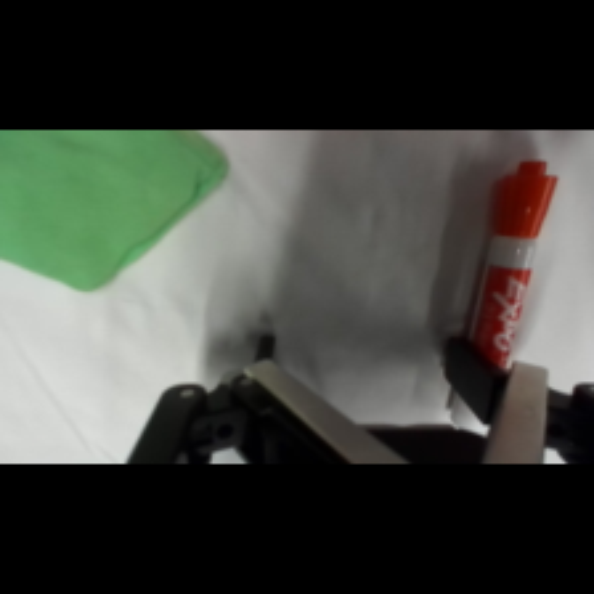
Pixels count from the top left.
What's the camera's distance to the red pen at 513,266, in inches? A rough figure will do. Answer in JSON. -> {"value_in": 5}
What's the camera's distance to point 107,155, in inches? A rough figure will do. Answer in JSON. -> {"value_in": 5}
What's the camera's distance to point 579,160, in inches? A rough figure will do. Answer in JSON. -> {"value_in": 5}
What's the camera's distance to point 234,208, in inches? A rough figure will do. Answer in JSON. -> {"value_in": 5}
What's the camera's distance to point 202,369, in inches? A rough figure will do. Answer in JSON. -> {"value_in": 6}
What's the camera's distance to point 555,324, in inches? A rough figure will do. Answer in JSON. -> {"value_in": 6}
